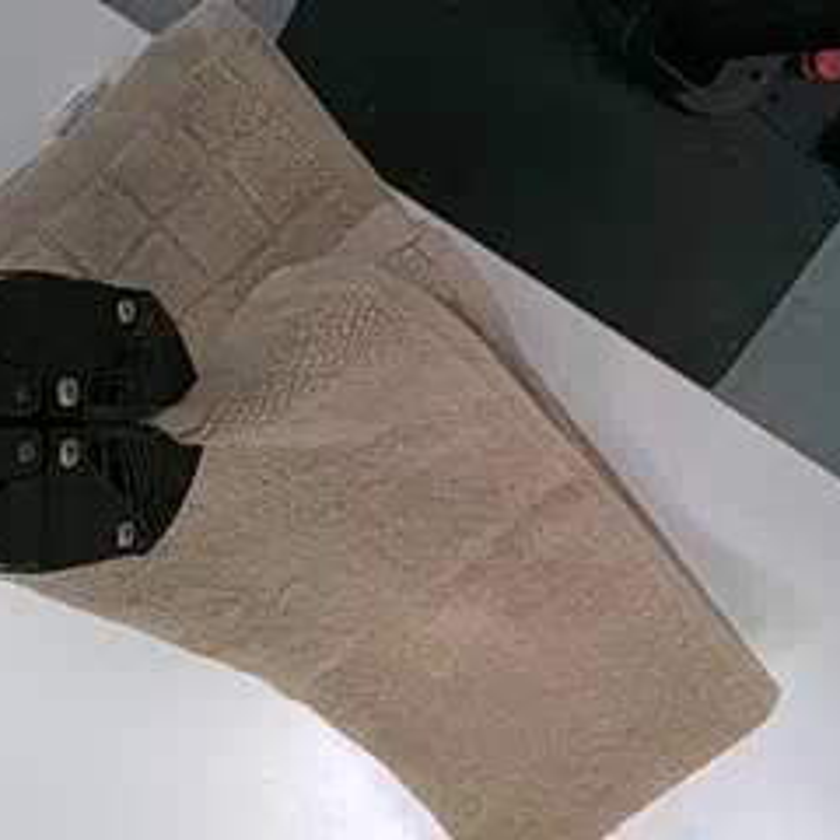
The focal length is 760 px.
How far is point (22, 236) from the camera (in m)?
0.26
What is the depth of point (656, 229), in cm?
80.2
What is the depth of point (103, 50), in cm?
25.0
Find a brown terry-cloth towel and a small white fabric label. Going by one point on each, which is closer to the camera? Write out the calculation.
Brown terry-cloth towel: at (474, 561), depth ≈ 32.4 cm
Small white fabric label: at (75, 106), depth ≈ 25.4 cm
Depths: 25.4 < 32.4
Closer to the camera: small white fabric label
